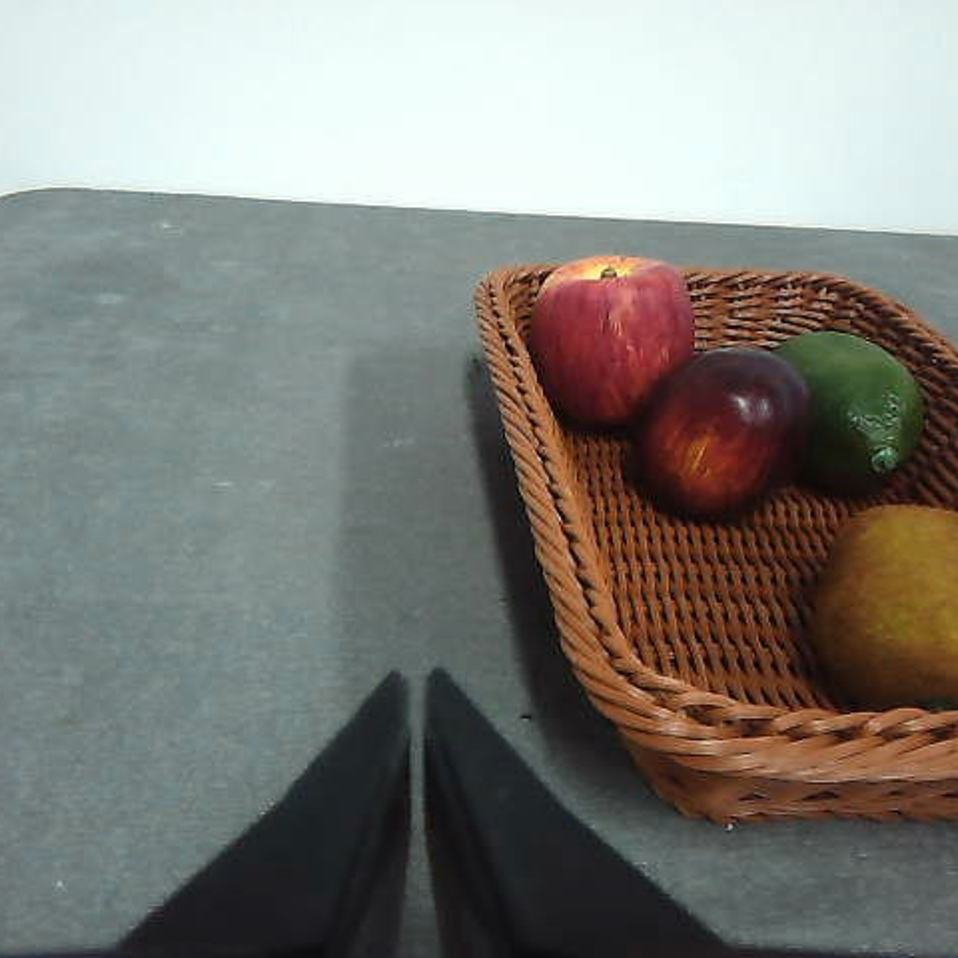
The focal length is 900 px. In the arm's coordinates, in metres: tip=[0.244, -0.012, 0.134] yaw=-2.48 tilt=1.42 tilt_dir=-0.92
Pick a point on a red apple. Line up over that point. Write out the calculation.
Red apple: pixel (609, 334)
Spot straight below the gripper: below the picture
Offset right in the picture ≈ 0.078 m
Offset up in the picture ≈ 0.253 m
Picture right, in the arm's axes = (cos(yaw), sin(yaw)) = (cos(-2.48), sin(-2.48)) = (-0.789, -0.614)
Picture up, in the arm's axes = (-sin(yaw), cos(yaw)) = (0.614, -0.789)
Move = offset right × picture right + offset up × picture up = 0.078 × (-0.789, -0.614) + 0.253 × (0.614, -0.789) = (0.094, -0.248) m
Target = tip + move = (0.244, -0.012) + (0.094, -0.248) = (0.338, -0.260) m
Distance to move = √(0.094² + (-0.248)²) = 0.265 m
Lined up before moving (within 0.02 m)? 0.265 ≥ 0.02, so no
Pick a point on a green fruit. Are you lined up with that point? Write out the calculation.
Green fruit: pixel (853, 406)
Spot straight below the gripper: below the picture
Offset right in the picture ≈ 0.166 m
Offset up in the picture ≈ 0.221 m
Picture right, in the arm's axes = (cos(yaw), sin(yaw)) = (cos(-2.48), sin(-2.48)) = (-0.789, -0.614)
Picture up, in the arm's axes = (-sin(yaw), cos(yaw)) = (0.614, -0.789)
Move = offset right × picture right + offset up × picture up = 0.166 × (-0.789, -0.614) + 0.221 × (0.614, -0.789) = (0.005, -0.276) m
Target = tip + move = (0.244, -0.012) + (0.005, -0.276) = (0.249, -0.288) m
Distance to move = √(0.005² + (-0.276)²) = 0.276 m
Lined up (within 0.02 m)? 0.276 ≥ 0.02, so no
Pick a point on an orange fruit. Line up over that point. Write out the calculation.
Orange fruit: pixel (929, 605)
Spot straight below the gripper: below the picture
Offset right in the picture ≈ 0.141 m
Offset up in the picture ≈ 0.107 m
Picture right, in the arm's axes = (cos(yaw), sin(yaw)) = (cos(-2.48), sin(-2.48)) = (-0.789, -0.614)
Picture up, in the arm's axes = (-sin(yaw), cos(yaw)) = (0.614, -0.789)
Move = offset right × picture right + offset up × picture up = 0.141 × (-0.789, -0.614) + 0.107 × (0.614, -0.789) = (-0.046, -0.171) m
Target = tip + move = (0.244, -0.012) + (-0.046, -0.171) = (0.198, -0.183) m
Distance to move = √((-0.046)² + (-0.171)²) = 0.177 m
Lined up before moving (within 0.02 m)? 0.177 ≥ 0.02, so no
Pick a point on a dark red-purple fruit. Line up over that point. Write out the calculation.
Dark red-purple fruit: pixel (719, 428)
Spot straight below the gripper: below the picture
Offset right in the picture ≈ 0.108 m
Offset up in the picture ≈ 0.195 m
Picture right, in the arm's axes = (cos(yaw), sin(yaw)) = (cos(-2.48), sin(-2.48)) = (-0.789, -0.614)
Picture up, in the arm's axes = (-sin(yaw), cos(yaw)) = (0.614, -0.789)
Move = offset right × picture right + offset up × picture up = 0.108 × (-0.789, -0.614) + 0.195 × (0.614, -0.789) = (0.035, -0.220) m
Target = tip + move = (0.244, -0.012) + (0.035, -0.220) = (0.279, -0.232) m
Distance to move = √(0.035² + (-0.220)²) = 0.223 m
Lined up before moving (within 0.02 m)? 0.223 ≥ 0.02, so no
